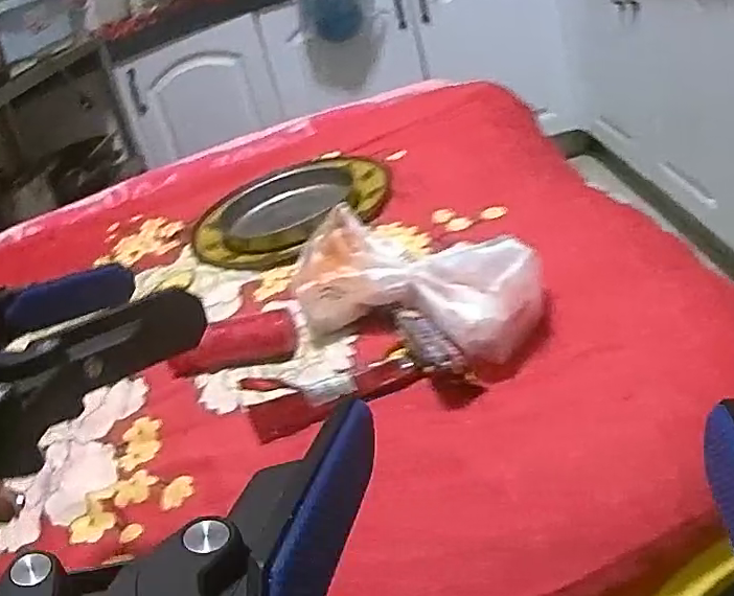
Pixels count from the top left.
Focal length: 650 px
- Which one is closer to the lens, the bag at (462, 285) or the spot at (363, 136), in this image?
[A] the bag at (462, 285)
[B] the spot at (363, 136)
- A
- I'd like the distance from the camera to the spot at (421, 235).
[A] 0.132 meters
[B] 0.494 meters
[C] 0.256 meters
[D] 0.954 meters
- B
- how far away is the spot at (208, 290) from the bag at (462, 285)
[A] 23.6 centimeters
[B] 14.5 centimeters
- A
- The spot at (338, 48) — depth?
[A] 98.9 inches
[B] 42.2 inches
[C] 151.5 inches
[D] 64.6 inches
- D
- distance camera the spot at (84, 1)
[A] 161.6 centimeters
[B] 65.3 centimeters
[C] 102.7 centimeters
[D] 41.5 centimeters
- A
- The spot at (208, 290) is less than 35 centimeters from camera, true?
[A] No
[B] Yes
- A
